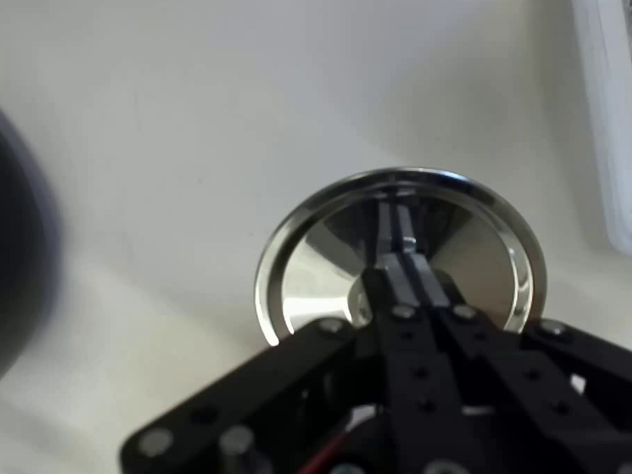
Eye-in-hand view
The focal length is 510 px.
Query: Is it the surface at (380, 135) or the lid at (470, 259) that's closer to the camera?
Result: lid at (470, 259)
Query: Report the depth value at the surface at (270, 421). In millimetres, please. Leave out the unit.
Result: 98
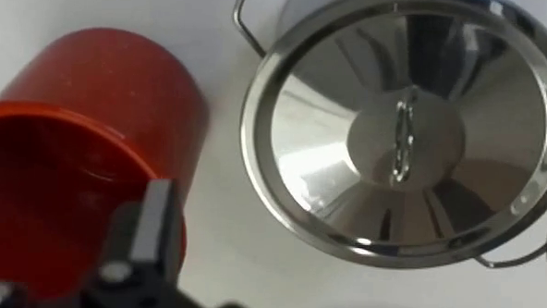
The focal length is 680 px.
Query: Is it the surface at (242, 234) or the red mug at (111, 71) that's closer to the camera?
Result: red mug at (111, 71)
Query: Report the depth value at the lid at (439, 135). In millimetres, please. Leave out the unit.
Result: 208
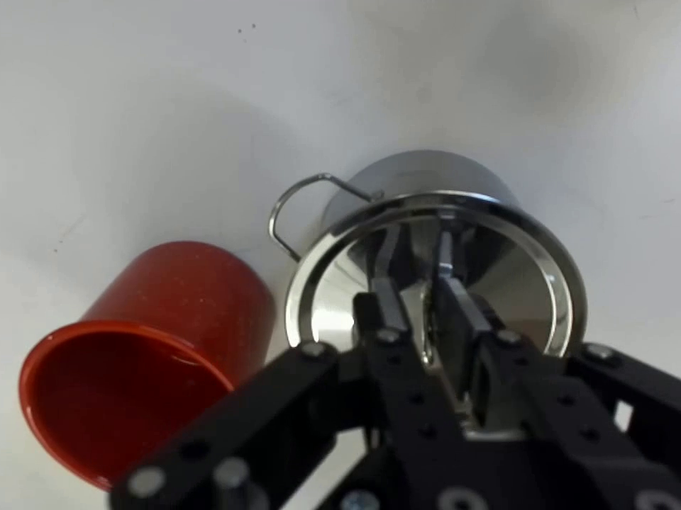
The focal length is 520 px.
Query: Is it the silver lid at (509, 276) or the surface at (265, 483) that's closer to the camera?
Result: surface at (265, 483)
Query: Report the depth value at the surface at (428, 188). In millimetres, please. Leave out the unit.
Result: 166
